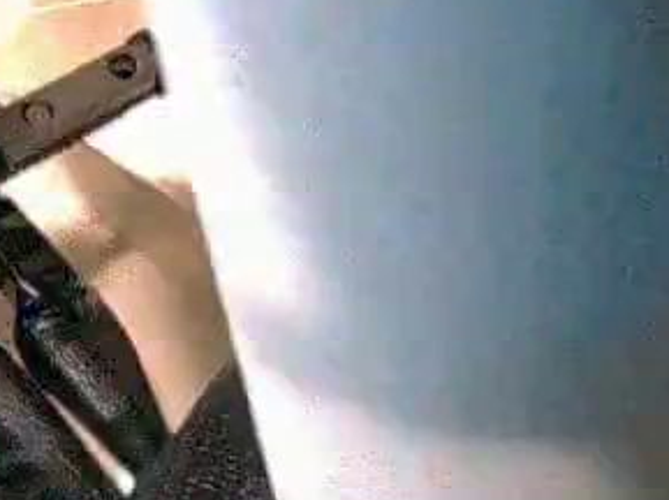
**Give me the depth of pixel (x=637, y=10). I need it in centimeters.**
3.7 cm

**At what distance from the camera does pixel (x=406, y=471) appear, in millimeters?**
58 mm

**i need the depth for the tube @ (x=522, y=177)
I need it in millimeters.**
43 mm

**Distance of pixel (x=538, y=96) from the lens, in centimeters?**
4.1 cm

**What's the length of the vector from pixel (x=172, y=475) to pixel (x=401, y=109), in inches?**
2.1 in

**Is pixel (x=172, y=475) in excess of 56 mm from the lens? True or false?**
True

